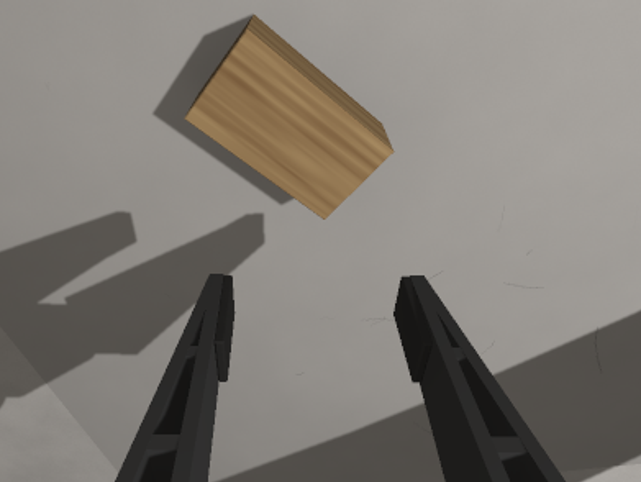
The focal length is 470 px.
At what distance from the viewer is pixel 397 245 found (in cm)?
20.4

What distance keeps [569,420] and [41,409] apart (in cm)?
30.3

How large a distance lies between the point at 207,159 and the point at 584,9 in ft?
0.442

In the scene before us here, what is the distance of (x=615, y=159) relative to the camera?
7.34 inches

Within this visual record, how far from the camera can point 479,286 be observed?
0.719ft

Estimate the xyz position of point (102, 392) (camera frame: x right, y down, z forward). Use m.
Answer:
(-0.124, 0.086, 0.254)

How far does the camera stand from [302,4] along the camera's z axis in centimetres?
14.9

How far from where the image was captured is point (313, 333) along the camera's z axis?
0.763 feet

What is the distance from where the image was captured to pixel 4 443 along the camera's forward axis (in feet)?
0.917

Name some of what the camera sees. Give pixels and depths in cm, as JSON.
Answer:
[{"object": "block", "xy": [289, 120], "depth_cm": 14.4}]

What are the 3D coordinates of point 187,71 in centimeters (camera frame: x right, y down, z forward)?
(-4.7, -5.9, 15.8)

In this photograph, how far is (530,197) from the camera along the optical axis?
0.636 feet

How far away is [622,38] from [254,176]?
0.131 meters

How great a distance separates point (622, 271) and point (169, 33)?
0.209 m

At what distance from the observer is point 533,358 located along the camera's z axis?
0.812ft
